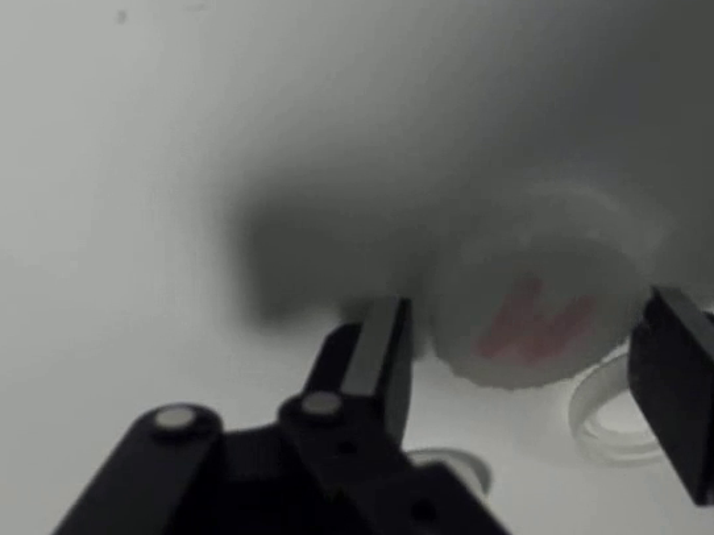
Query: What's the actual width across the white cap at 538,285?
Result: 38 millimetres
